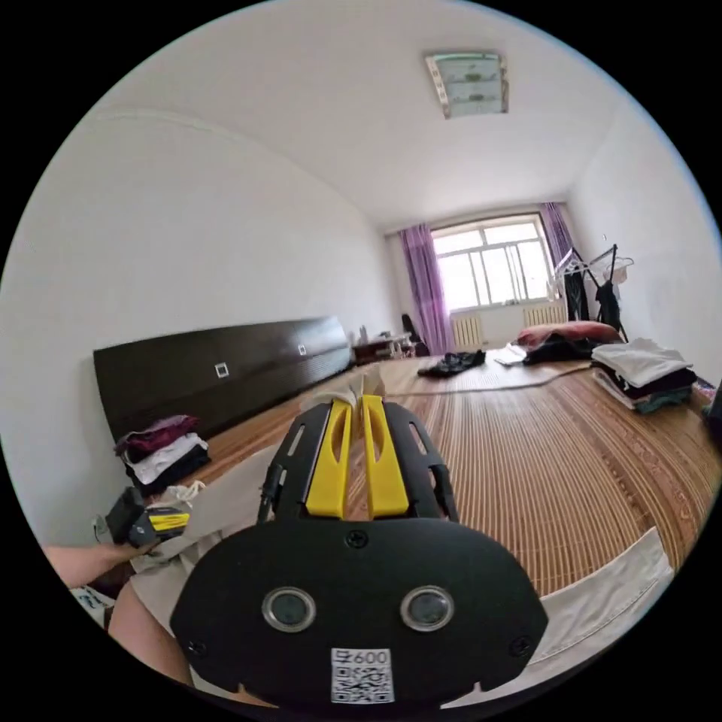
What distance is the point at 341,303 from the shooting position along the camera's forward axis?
2.904 metres

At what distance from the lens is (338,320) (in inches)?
111.40

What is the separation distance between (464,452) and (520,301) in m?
5.010

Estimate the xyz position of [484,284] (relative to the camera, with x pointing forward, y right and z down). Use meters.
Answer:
(4.225, 2.918, -1.995)

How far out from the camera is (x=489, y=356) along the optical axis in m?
1.574

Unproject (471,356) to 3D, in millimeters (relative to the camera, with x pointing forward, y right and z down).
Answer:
(1567, 896, -117)

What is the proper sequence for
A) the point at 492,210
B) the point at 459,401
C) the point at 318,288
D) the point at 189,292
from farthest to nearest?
the point at 492,210, the point at 318,288, the point at 189,292, the point at 459,401

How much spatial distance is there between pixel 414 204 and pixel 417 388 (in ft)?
13.952

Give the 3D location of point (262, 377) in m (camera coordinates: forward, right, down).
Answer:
(1.650, -0.797, 0.052)

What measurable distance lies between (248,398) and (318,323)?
1220 mm

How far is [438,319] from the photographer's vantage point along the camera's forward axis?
4.669 m

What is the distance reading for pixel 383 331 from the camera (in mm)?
4022

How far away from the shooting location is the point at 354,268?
331.1 centimetres

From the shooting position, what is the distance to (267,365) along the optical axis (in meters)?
1.711

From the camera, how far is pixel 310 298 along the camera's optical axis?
2380 millimetres

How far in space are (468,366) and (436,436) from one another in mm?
918

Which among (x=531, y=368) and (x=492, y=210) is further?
(x=492, y=210)

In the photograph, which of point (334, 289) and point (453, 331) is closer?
point (334, 289)

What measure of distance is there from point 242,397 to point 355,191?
378.0 cm

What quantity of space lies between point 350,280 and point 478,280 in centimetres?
318.0

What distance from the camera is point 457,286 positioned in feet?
14.795

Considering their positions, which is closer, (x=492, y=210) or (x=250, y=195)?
(x=250, y=195)

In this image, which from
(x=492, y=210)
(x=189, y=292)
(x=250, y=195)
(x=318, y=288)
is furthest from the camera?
(x=492, y=210)
